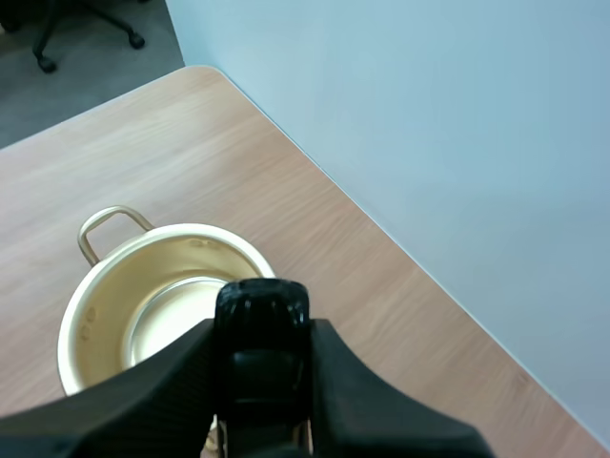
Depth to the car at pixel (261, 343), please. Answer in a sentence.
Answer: Measured from the camera, the car at pixel (261, 343) is 4.1 inches away.
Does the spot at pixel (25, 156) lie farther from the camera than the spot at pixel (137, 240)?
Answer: yes
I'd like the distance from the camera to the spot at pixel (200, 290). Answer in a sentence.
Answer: The camera is separated from the spot at pixel (200, 290) by 13.5 inches.
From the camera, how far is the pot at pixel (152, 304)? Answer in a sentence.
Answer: The range from the camera to the pot at pixel (152, 304) is 13.2 inches.
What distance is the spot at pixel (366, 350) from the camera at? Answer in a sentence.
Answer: Seen from the camera, the spot at pixel (366, 350) lies at a depth of 13.1 inches.
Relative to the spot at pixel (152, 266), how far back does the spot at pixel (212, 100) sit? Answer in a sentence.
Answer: With the spot at pixel (152, 266) set to zero depth, the spot at pixel (212, 100) sits at 6.7 inches.
